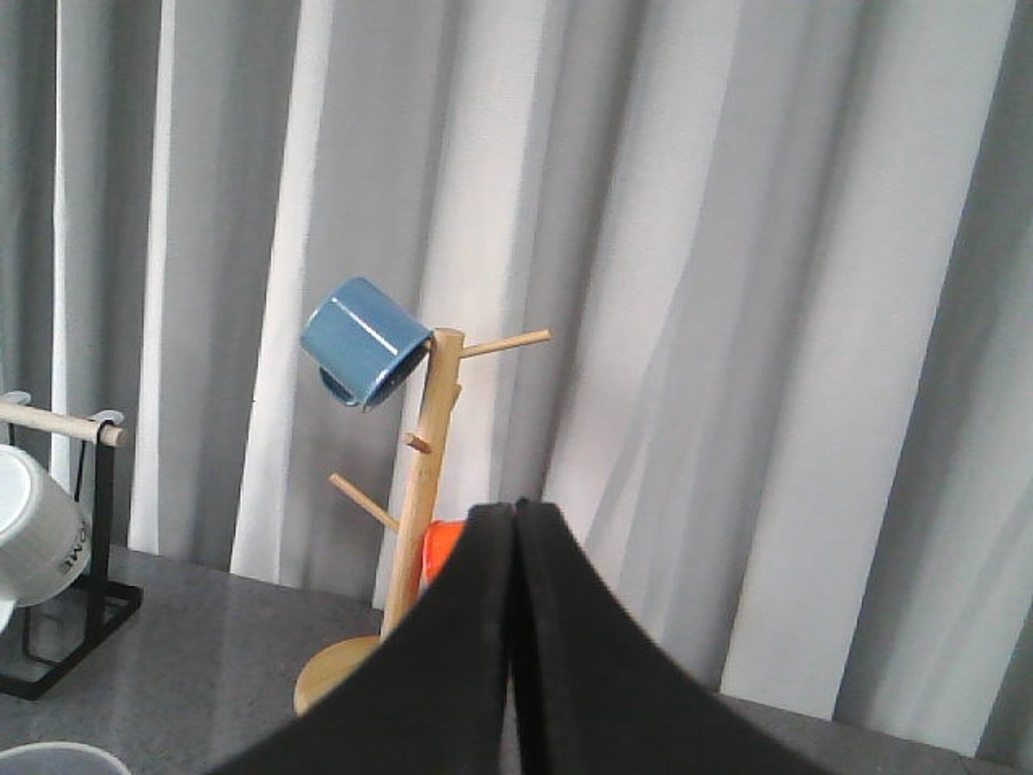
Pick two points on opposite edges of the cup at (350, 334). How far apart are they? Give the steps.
Actual size ≈ 7.3 cm
Edge pixels: (320, 307), (400, 379)
Size in pixels = sqrt((400 - 320)^2 + (379 - 307)^2) = 108 px
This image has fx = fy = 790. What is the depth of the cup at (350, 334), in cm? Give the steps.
Depth = focal length * actual size / size in pixels = 790 * 7.3 / 108 = 53.4 cm
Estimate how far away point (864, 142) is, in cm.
57.5
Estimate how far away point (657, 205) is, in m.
0.600
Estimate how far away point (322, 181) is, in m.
0.639
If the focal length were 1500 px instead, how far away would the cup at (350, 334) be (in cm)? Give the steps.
Depth = focal length * actual size / size in pixels = 1500 * 7.3 / 108 = 101.4 cm
